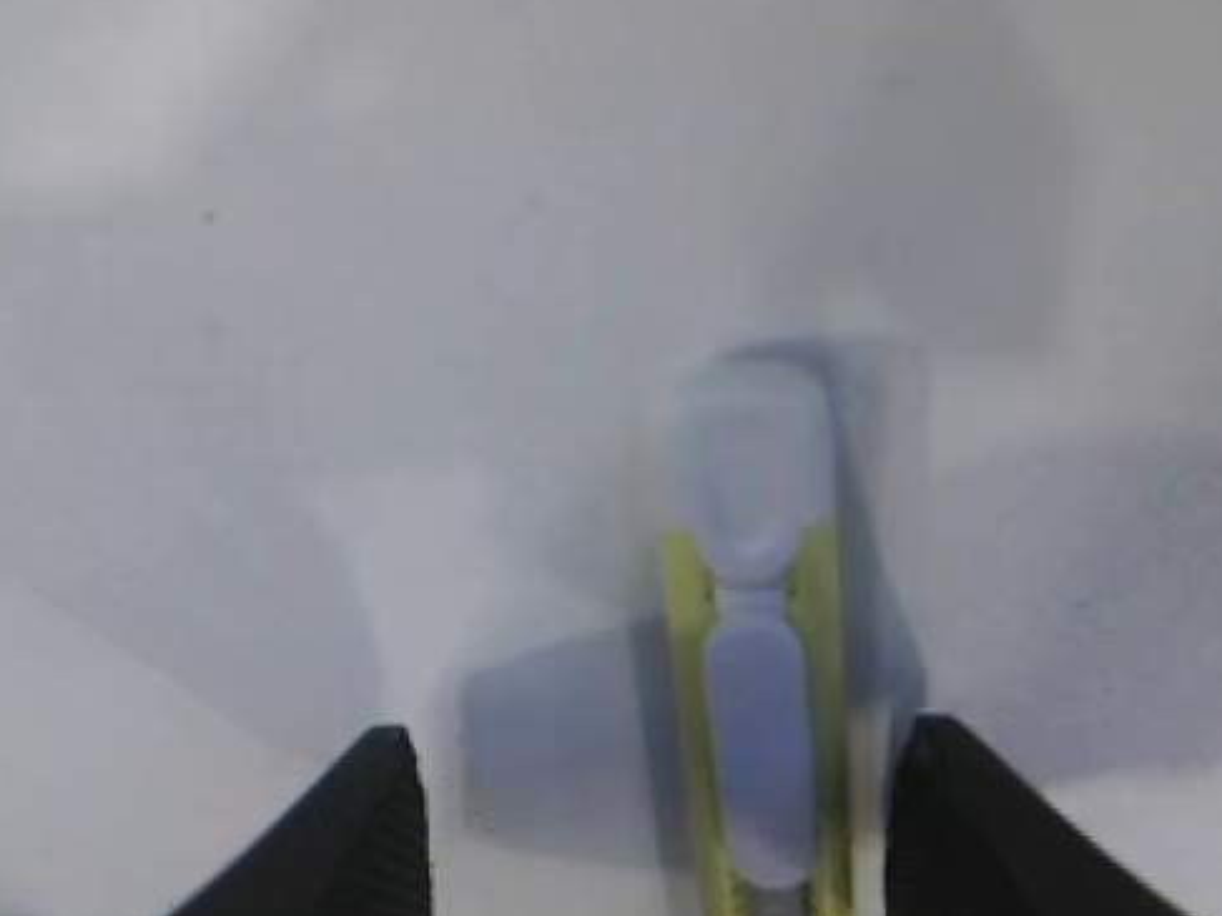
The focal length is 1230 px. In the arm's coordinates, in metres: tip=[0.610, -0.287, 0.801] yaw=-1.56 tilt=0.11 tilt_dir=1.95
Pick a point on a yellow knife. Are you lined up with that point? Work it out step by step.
Yellow knife: pixel (761, 776)
Going straight down, the gripper lands at: (651, 731)
Gap right in the picture ≈ 0.011 m
Gap up in the picture ≈ 0.005 m (measured in the arm's xy plane; from this camera angle, the point appears below the landing spot)
Picture right, in the arm's axes = (cos(yaw), sin(yaw)) = (cos(-1.56), sin(-1.56)) = (0.011, -1.000)
Picture up, in the arm's axes = (-sin(yaw), cos(yaw)) = (1.000, 0.011)
Move = gap right * picture right + gap up * picture up = 0.011 * (0.011, -1.000) + 0.005 * (1.000, 0.011) = (0.005, -0.011) m
Goal = tip + move = (0.610, -0.287) + (0.005, -0.011) = (0.615, -0.298) m
Length of the move = sqrt(0.005^2 + (-0.011)^2) = 0.012 m
Lined up (within 0.02 m)? 0.012 < 0.02, so yes
